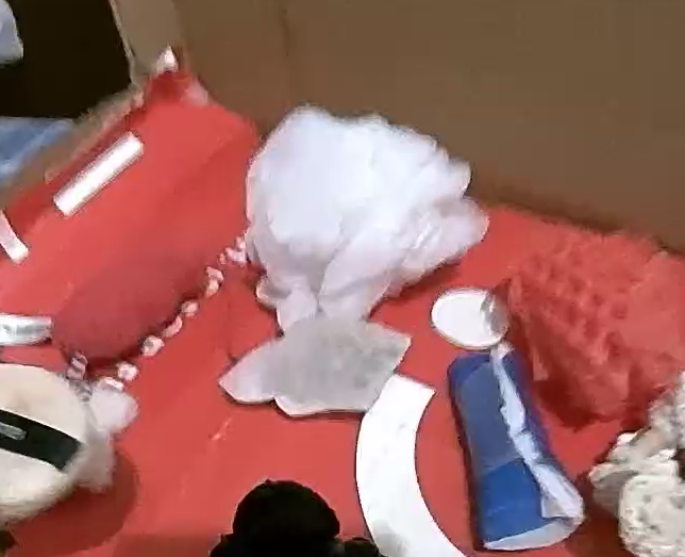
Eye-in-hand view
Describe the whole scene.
Assorted items are spread over a red surface with a plain brown wall or panel behind it. There is a fluffy white bundle near the middle, with a pale flat piece, a curved white strip and a blue tube-like object in front of it. A crumpled red textured item lies on the right, and a round cream item with a black band is on the left.
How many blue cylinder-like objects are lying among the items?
There is one blue cylinder-like object.
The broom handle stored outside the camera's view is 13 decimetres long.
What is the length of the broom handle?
The broom handle is 13 decimetres long.
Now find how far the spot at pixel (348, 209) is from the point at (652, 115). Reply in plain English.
My estimate is 13.3 centimeters.
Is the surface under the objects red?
Yes, the objects are lying on a red surface.
